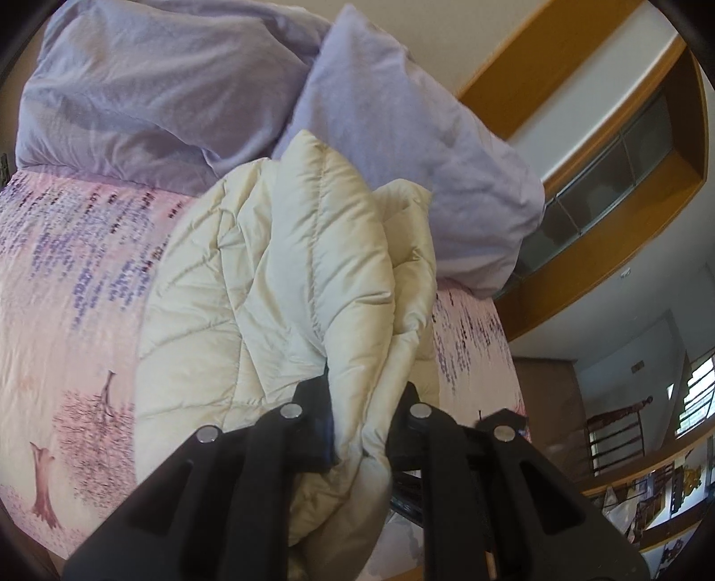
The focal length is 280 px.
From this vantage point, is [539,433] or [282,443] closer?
[282,443]

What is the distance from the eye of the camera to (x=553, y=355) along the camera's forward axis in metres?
2.280

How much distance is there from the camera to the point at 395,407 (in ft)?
0.265

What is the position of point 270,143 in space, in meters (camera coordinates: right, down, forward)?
(-0.131, -0.225, 0.358)

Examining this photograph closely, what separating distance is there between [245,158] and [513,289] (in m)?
1.710

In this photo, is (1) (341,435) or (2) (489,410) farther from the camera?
(2) (489,410)

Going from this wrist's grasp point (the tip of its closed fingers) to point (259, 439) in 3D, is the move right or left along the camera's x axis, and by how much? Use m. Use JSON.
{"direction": "left", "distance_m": 0.026}

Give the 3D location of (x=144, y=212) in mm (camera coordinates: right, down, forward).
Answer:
(-313, -118, 304)

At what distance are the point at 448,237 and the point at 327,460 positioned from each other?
1.579ft

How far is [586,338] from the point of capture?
6.580 ft

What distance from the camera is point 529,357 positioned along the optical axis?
212.1cm

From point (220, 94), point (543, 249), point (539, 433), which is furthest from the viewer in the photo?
point (539, 433)

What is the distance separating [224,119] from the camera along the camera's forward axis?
0.967ft

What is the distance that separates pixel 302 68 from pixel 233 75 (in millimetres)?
101

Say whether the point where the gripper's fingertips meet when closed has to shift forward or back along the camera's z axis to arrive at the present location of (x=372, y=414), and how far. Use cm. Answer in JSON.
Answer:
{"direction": "back", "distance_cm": 5.4}

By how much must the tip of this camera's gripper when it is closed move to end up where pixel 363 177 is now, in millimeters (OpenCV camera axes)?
(11, -205, 252)

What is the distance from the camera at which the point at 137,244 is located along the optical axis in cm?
27.8

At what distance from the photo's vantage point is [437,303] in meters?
0.552

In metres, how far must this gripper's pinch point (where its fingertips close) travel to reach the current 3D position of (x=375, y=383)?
0.046

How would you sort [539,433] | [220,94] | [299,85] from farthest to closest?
1. [539,433]
2. [299,85]
3. [220,94]

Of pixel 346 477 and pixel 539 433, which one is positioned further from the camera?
pixel 539 433

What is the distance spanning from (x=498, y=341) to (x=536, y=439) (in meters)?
1.982

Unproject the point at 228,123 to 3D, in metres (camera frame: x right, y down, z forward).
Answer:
(-0.180, -0.238, 0.303)

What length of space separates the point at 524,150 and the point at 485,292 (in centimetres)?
37.5

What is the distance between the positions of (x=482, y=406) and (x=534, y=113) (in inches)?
25.17

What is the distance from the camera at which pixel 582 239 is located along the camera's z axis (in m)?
1.165

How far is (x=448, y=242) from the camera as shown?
0.499 meters
